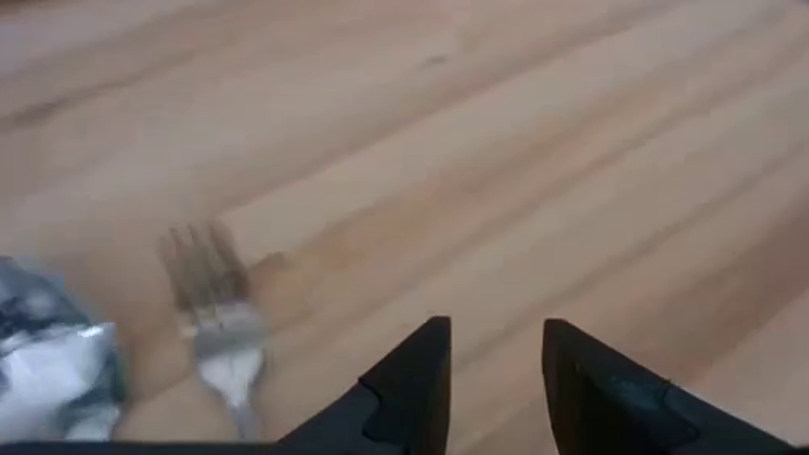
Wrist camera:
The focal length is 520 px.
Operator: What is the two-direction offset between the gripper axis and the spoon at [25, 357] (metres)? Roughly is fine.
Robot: It's 0.13 m to the left and 0.02 m down.
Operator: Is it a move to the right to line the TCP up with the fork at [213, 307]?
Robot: No.
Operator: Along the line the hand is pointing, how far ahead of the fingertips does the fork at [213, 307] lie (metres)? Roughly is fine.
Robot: 0.06 m ahead.
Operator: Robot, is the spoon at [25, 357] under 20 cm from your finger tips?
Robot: Yes.
